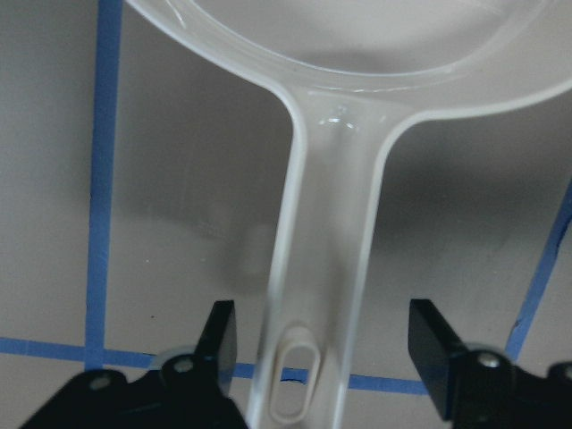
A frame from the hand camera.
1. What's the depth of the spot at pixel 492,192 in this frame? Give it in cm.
~21.8 cm
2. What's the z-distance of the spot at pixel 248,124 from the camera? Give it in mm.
~197 mm
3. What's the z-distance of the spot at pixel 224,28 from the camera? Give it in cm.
~17.8 cm
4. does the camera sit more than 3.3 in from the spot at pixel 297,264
yes
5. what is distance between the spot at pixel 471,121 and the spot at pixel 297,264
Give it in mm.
~124 mm
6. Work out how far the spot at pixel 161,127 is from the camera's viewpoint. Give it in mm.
~194 mm
